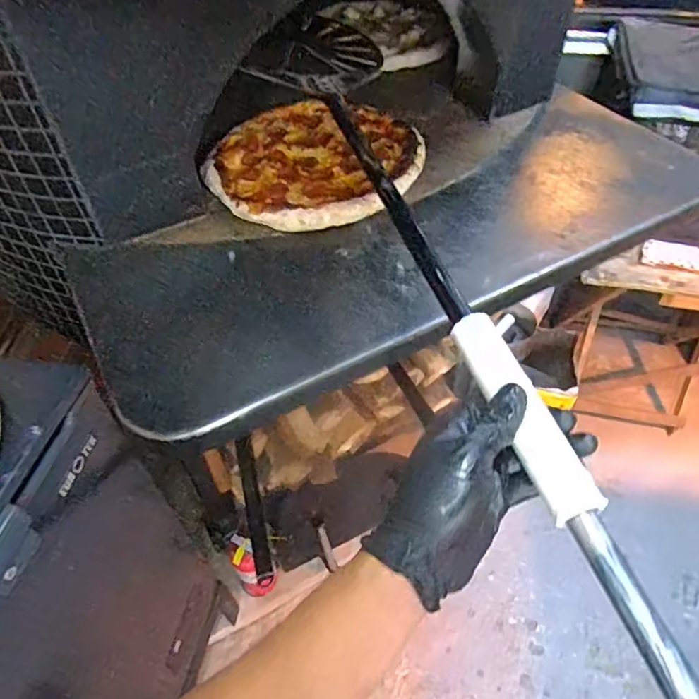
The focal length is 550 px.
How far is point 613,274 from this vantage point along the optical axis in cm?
132.5

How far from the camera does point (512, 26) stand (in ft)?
2.535

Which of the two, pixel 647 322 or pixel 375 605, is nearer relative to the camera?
pixel 375 605

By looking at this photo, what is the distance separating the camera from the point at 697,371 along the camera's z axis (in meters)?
1.756

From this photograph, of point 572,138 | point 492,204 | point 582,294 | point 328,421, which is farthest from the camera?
point 582,294

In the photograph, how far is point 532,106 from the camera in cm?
85.3

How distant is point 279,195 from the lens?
71.1 cm

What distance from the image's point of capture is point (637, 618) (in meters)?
0.291

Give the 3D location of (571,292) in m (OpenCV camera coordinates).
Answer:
(0.790, -0.202, 1.955)

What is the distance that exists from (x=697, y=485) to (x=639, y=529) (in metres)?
0.303

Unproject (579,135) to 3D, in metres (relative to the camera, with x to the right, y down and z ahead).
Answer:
(0.334, -0.312, 0.800)

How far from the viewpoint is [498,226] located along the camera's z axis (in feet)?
2.226

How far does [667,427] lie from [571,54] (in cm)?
117.8

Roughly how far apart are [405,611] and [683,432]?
5.857 feet

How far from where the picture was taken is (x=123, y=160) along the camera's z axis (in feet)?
2.013

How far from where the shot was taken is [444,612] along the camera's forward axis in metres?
1.473

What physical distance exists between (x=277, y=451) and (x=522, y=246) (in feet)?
2.291

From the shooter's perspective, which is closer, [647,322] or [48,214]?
[48,214]

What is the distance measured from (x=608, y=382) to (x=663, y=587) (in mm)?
778

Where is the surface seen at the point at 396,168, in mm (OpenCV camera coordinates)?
(62, -240, 729)

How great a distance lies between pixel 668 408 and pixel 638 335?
0.992ft

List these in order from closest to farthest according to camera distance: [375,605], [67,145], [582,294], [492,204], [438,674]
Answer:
[375,605], [67,145], [492,204], [438,674], [582,294]

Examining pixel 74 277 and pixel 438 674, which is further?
pixel 438 674
